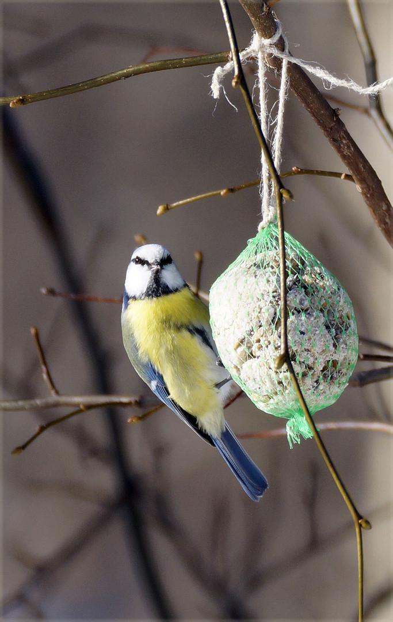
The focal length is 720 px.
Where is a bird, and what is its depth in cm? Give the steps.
Location: (181, 356)
Opposite edges: (132, 253), (254, 499)
Size in pixels = √((254 - 132)² + (499 - 253)²) = 275 px
True size ≈ 12.1 cm
Distance = focal length × true size / size in pixels = 720 × 12.1 / 275 = 31.7 cm
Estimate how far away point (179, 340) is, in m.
0.32
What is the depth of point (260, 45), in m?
0.23
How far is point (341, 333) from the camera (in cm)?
25.1
